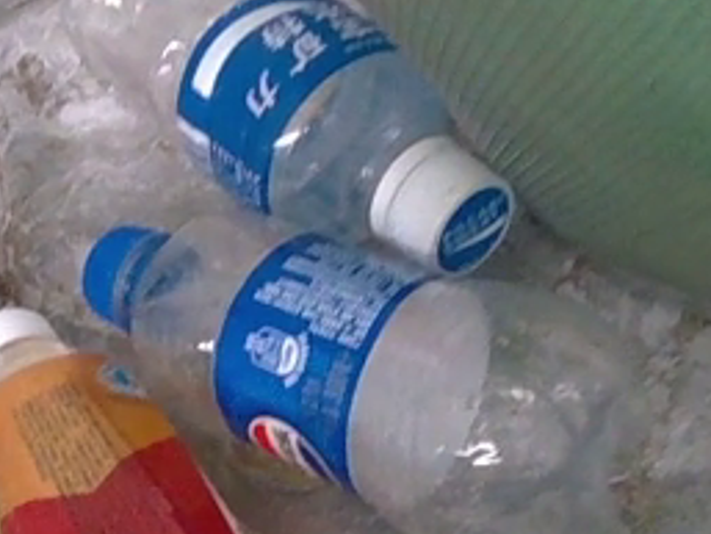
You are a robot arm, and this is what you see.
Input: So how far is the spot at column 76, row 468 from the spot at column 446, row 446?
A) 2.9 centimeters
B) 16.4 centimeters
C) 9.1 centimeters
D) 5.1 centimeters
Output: C
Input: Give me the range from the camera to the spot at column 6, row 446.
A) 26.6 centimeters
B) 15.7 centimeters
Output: A
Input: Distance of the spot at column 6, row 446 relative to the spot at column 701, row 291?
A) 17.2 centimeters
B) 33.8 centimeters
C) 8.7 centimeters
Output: A
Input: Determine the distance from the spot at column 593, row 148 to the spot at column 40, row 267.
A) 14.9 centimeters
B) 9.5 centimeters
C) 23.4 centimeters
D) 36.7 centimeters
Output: C
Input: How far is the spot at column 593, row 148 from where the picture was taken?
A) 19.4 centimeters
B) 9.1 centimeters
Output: A
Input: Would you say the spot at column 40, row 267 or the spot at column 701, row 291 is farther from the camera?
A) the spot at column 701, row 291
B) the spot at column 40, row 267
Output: B
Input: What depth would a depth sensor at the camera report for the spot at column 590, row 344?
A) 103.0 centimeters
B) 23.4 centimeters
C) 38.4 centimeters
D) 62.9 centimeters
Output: B
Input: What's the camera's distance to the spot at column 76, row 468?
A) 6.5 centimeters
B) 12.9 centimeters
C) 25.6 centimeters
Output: C
